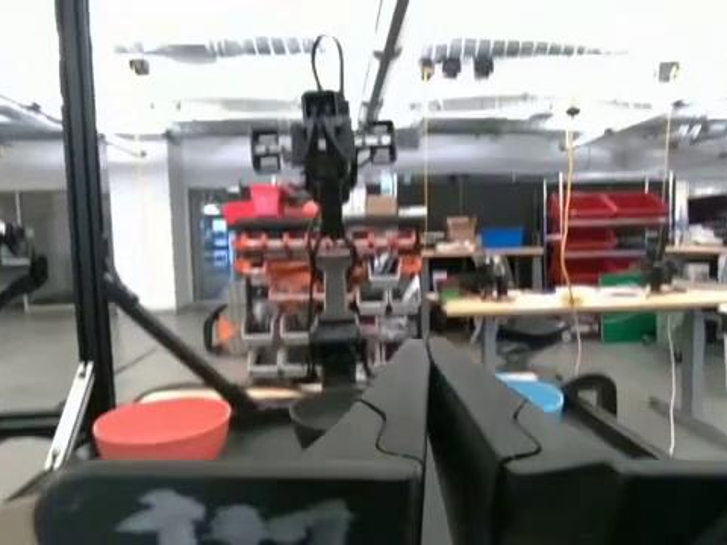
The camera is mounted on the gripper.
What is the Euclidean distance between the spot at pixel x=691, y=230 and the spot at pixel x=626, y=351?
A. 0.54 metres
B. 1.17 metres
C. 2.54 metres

B

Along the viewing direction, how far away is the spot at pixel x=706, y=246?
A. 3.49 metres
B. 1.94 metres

A

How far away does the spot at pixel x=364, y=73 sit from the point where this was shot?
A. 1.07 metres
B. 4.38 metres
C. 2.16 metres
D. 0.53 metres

B

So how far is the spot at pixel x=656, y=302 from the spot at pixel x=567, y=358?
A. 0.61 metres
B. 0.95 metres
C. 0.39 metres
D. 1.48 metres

D

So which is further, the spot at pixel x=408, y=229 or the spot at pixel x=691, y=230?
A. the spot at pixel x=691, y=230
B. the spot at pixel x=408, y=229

A

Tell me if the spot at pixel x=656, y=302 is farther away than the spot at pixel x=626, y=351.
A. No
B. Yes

A

